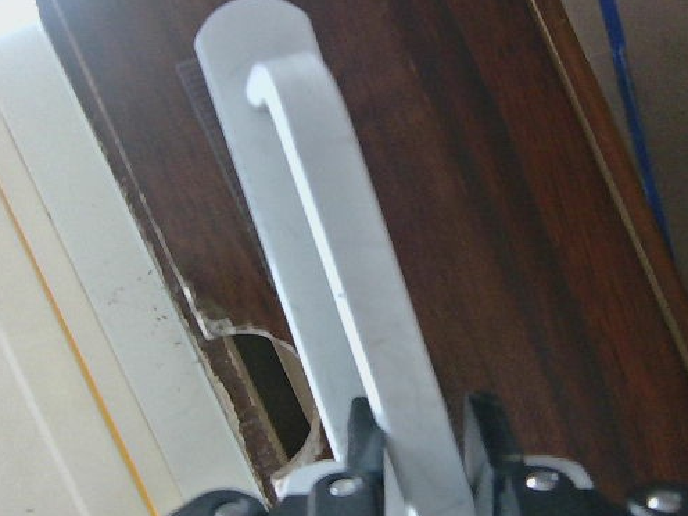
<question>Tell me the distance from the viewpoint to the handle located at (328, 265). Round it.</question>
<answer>Around 14 centimeters.</answer>
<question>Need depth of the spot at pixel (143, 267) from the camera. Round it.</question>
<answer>Around 26 centimeters.</answer>
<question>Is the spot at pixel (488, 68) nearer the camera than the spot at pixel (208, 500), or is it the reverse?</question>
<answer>The spot at pixel (208, 500).</answer>
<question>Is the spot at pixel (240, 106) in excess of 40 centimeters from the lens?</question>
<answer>No.</answer>
